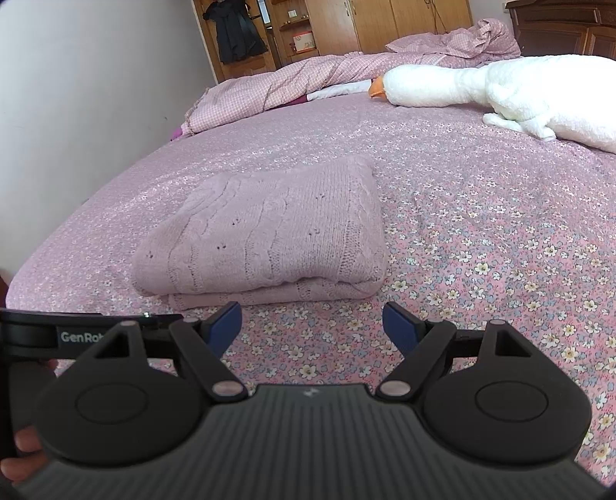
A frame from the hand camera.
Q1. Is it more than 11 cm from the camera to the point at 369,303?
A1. yes

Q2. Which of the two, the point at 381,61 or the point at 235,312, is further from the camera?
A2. the point at 381,61

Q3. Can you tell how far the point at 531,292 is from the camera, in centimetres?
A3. 15.3 cm

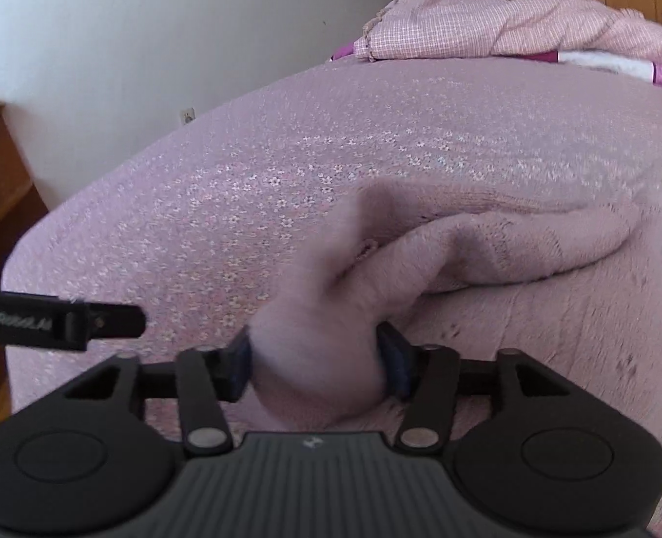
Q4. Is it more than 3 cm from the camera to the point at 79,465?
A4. yes

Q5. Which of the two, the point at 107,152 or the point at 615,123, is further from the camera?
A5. the point at 107,152

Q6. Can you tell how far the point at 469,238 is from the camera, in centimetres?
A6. 16.9 cm

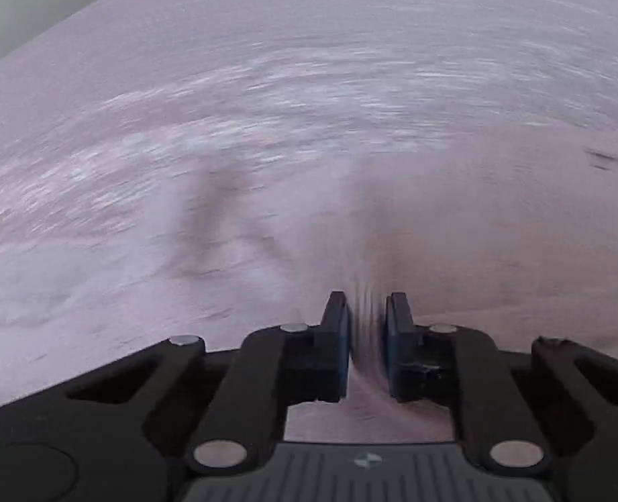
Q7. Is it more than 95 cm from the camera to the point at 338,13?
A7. no

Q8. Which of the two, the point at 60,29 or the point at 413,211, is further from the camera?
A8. the point at 60,29

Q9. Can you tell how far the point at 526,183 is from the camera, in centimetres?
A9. 23.9 cm

